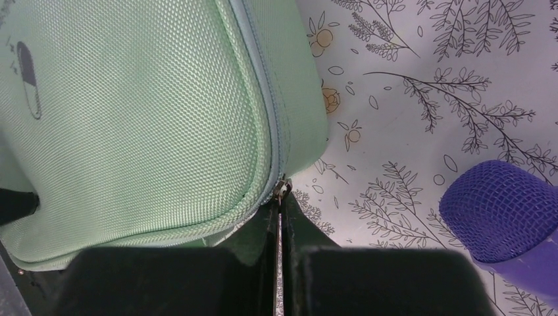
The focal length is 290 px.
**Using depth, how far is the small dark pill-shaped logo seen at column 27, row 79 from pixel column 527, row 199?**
It's about 0.239 m.

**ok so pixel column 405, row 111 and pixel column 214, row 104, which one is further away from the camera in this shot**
Pixel column 405, row 111.

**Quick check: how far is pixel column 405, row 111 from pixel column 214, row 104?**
Looks like 0.115 m.

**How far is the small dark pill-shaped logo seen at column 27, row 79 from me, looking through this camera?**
It's about 0.143 m away.

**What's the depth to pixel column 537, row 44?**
Looks like 0.136 m.

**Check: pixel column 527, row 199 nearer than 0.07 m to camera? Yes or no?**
no

